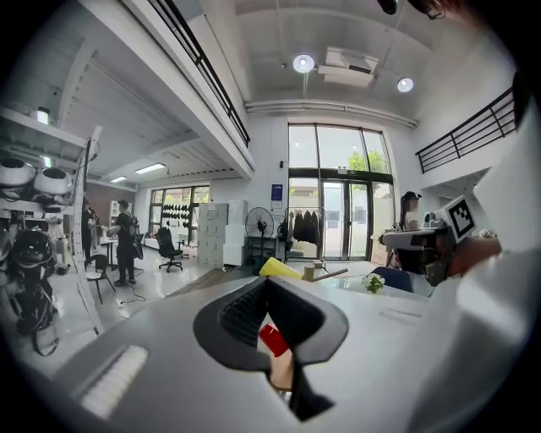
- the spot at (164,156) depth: 2.49 m
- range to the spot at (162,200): 4.35 m
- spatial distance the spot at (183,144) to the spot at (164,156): 1.29 m
